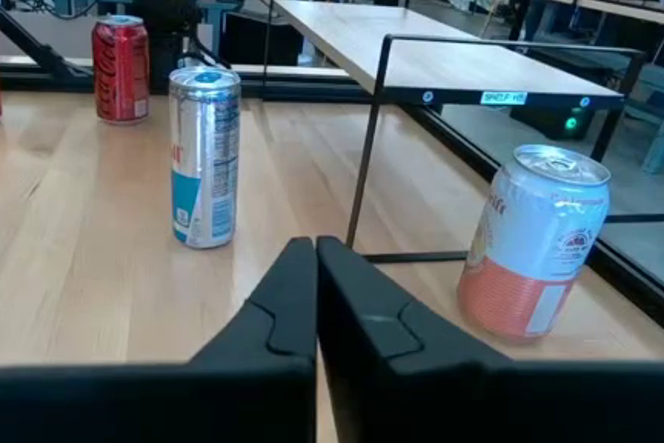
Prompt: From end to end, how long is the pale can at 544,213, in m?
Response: approximately 0.129 meters

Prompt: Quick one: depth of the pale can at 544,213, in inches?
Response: approximately 11.4 inches

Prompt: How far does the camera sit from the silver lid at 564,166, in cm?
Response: approximately 29.8 centimeters

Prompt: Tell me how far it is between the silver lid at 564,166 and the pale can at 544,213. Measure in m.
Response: approximately 0.033 meters

